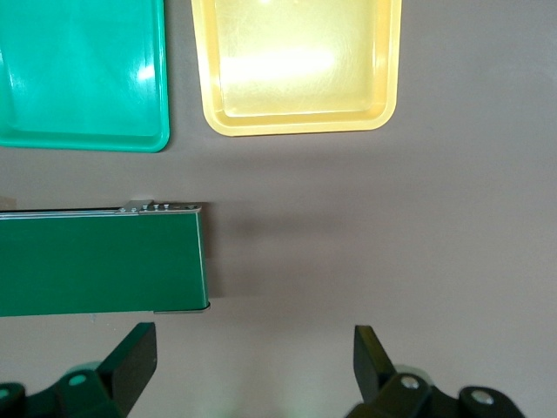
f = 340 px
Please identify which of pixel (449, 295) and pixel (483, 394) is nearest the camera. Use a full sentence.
For pixel (449, 295) versus pixel (483, 394), closer to the camera is pixel (483, 394).
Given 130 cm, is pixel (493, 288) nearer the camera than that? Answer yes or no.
yes
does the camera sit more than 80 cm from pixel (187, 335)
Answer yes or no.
no
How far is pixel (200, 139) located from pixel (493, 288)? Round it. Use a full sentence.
The actual distance between pixel (200, 139) and pixel (493, 288) is close to 55 cm.
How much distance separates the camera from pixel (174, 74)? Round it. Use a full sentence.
From the viewpoint of this photo, pixel (174, 74) is 47 cm away.
